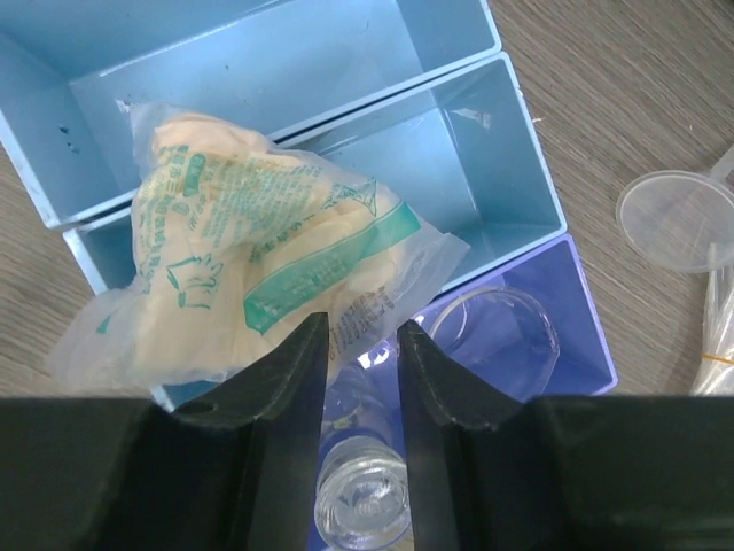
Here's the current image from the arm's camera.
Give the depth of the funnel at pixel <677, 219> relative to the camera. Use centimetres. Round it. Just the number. 28
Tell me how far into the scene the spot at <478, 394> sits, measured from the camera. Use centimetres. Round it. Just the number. 8
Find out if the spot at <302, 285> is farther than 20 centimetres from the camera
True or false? false
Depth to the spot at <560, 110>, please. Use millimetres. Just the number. 253
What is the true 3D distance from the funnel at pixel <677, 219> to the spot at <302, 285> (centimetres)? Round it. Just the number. 25
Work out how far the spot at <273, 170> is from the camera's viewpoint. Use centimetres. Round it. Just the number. 14
